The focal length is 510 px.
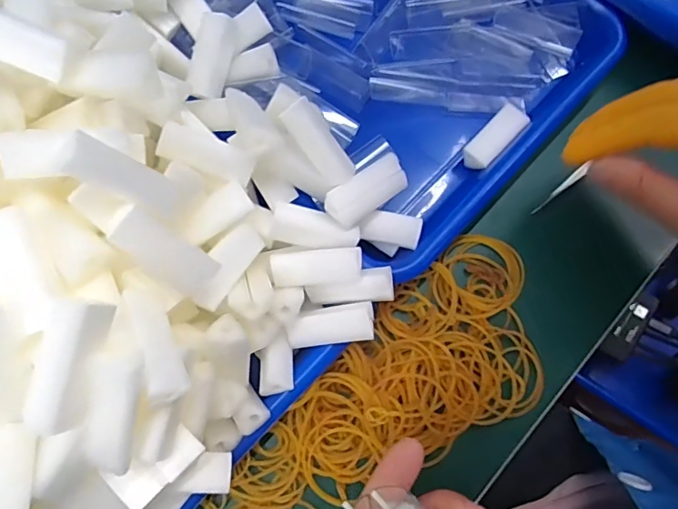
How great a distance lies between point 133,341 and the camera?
0.619 feet

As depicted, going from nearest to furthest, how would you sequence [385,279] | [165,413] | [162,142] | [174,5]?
[165,413] → [162,142] → [385,279] → [174,5]

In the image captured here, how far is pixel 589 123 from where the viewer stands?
0.26 m

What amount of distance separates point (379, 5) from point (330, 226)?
0.18 metres

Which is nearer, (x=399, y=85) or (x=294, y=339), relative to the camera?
(x=294, y=339)

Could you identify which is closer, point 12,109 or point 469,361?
point 12,109

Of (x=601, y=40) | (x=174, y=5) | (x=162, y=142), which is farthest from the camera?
(x=601, y=40)

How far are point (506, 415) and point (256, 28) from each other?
0.27 metres

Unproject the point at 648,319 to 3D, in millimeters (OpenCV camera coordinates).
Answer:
(312, 65, 515)

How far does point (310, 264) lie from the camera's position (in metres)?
0.26

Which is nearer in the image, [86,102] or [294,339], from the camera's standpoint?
[86,102]

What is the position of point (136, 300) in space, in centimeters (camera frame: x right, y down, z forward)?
(-8.2, 1.9, 20.6)

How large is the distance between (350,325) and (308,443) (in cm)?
7.2

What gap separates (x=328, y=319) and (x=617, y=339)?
37.8 centimetres

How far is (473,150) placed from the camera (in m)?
0.32

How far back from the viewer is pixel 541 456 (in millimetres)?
418

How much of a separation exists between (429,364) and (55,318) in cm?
18.8

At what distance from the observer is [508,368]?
292 mm

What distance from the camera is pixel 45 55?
0.654 feet

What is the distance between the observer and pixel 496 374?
294 millimetres

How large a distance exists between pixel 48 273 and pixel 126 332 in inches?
1.37

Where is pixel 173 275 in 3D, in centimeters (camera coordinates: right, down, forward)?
(-7.0, 0.9, 21.6)

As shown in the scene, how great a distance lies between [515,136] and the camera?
317 mm
